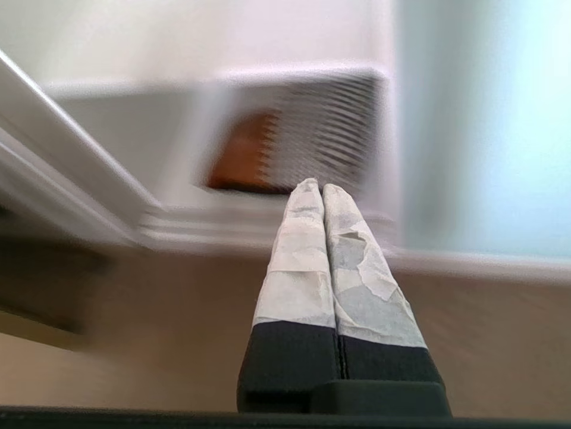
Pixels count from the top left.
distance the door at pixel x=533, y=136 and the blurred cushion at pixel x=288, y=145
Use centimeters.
55.1

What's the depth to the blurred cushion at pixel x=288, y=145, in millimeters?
940

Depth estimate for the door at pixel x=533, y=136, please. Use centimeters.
49.3

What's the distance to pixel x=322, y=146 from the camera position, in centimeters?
91.4

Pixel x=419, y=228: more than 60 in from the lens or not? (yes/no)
No.

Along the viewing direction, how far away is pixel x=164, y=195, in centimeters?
111.4

